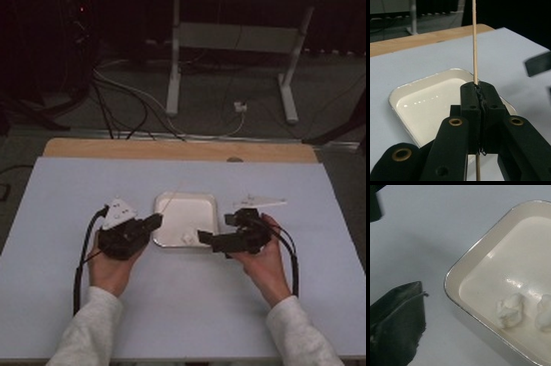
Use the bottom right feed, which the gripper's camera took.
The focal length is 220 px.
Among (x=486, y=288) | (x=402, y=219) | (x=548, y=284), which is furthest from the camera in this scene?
(x=402, y=219)

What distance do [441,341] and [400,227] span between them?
0.715ft

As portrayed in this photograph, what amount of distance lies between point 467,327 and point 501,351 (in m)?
0.040

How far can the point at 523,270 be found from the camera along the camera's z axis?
0.215 meters

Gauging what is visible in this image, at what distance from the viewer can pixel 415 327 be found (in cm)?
8.2

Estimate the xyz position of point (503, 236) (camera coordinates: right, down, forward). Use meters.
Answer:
(0.050, -0.045, 0.252)

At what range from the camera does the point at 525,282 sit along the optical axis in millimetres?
205

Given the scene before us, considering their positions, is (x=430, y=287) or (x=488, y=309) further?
(x=430, y=287)

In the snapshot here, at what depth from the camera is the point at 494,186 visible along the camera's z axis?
0.332 meters

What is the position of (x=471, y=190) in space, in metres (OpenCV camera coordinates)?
(0.019, -0.132, 0.349)

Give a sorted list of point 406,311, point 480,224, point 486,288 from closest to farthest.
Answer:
point 406,311, point 486,288, point 480,224

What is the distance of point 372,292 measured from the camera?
290mm

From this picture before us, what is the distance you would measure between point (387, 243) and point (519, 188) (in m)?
0.205

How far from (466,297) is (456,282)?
20 millimetres

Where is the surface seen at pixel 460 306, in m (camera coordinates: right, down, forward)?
(0.001, 0.028, 0.202)

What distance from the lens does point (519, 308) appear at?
0.182m

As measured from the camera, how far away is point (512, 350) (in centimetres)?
17.4

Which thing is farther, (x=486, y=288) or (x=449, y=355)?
(x=486, y=288)

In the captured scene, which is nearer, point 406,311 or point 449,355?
point 406,311

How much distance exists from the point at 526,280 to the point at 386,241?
0.229m

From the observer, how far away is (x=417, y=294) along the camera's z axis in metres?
0.085

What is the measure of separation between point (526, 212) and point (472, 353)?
16.9cm

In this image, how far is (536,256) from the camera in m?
0.219
